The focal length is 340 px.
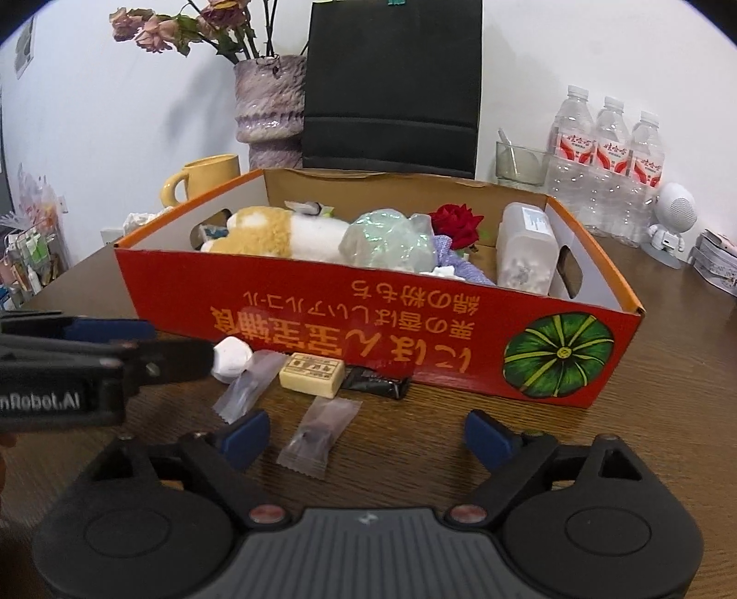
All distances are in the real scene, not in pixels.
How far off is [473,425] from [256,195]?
340 millimetres

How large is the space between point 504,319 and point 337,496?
0.358ft

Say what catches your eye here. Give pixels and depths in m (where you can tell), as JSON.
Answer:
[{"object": "dark wrapper", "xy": [378, 383], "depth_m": 0.184}, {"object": "cardboard box", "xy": [415, 341], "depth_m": 0.170}, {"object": "plush toy", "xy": [272, 233], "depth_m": 0.242}, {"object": "cream-coloured bar", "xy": [312, 380], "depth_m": 0.177}, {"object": "wooden table", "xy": [668, 369]}, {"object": "bottle", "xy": [525, 249], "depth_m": 0.227}]

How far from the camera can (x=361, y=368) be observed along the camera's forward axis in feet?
0.629

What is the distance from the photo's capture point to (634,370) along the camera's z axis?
200 millimetres

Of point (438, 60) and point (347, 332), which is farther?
point (438, 60)

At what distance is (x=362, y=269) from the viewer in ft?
0.495

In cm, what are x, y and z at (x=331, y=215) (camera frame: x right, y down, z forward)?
(-4.3, -13.0, 36.8)

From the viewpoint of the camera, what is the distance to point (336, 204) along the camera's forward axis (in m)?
0.364

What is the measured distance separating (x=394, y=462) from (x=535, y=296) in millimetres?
99

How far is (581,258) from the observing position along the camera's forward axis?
0.700 ft

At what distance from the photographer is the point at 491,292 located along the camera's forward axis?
0.466 ft

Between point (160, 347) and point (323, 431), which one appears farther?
point (323, 431)

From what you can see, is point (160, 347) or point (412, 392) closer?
point (160, 347)

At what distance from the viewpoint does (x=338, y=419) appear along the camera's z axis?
0.167 meters

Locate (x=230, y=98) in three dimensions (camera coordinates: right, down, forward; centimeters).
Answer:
(-29.1, -48.5, 54.7)

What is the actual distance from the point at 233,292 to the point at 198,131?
0.693 meters

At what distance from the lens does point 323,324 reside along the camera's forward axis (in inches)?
6.99
